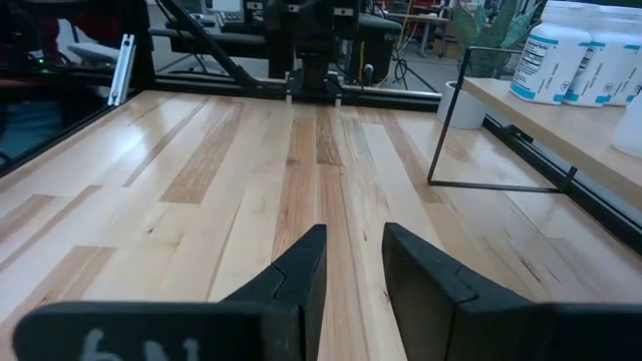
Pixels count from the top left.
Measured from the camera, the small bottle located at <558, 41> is 27.9 cm away.
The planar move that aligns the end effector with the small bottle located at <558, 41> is 19.2 cm right and 7.5 cm up.
